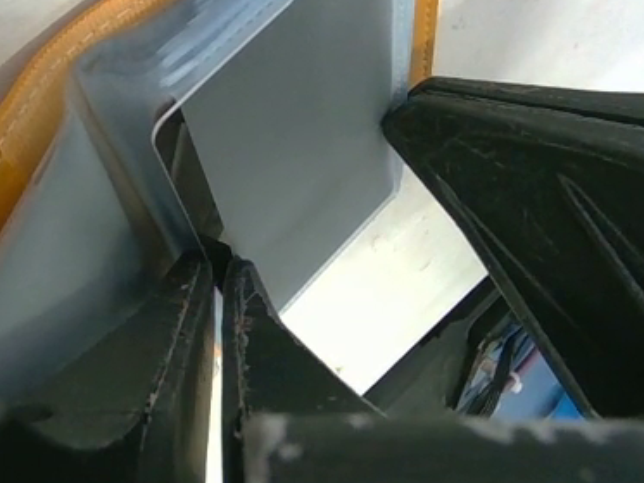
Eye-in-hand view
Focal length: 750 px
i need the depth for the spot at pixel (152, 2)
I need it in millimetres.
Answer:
Approximately 108 millimetres.
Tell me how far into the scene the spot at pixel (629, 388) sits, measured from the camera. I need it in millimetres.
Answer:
It's roughly 168 millimetres from the lens.
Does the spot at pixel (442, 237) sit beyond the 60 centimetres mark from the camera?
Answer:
nope
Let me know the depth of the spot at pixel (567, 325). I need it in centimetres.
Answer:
17.0 centimetres, roughly.
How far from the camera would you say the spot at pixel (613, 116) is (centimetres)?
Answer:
Its depth is about 15.5 centimetres.
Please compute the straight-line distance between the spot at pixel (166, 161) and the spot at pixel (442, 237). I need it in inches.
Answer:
Around 7.1 inches, point to point.
